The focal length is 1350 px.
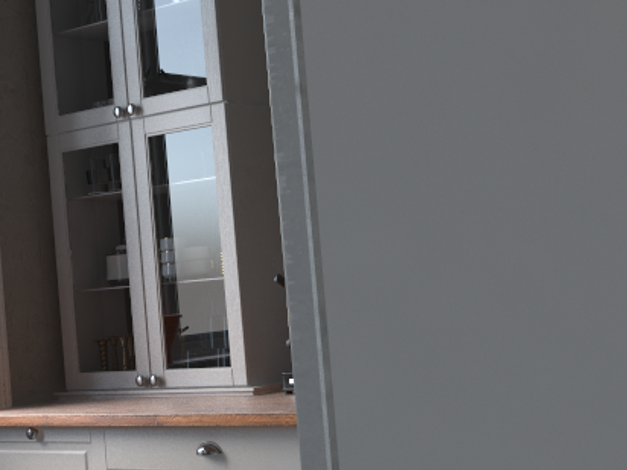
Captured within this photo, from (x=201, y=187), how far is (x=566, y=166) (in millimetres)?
3984

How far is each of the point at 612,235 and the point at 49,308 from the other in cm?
449

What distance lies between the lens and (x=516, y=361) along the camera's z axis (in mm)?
376

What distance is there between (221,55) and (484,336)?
3947mm

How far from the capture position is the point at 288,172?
1.56 feet

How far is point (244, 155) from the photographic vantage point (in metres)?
4.31

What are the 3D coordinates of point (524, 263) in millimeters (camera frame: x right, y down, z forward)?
(57, 8, 375)

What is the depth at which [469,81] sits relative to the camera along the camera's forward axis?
383 mm

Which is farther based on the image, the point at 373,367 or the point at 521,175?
the point at 373,367

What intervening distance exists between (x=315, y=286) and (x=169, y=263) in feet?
13.2

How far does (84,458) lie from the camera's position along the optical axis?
13.2ft

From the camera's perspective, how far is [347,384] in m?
0.41

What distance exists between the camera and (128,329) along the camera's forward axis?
4512mm

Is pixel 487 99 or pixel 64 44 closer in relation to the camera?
pixel 487 99

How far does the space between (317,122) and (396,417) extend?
0.30ft

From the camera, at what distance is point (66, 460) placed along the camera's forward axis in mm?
4054

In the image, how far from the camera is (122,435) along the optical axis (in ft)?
12.8

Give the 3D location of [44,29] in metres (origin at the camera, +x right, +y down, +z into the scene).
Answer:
(-0.95, -0.72, 4.70)

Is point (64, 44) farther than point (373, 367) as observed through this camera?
Yes

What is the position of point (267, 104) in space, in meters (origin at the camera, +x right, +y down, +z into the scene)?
(-0.15, -0.43, 4.45)

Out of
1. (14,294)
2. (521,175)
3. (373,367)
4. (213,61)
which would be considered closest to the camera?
(521,175)

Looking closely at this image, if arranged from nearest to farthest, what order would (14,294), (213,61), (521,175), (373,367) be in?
(521,175) → (373,367) → (213,61) → (14,294)

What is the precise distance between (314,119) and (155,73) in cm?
408
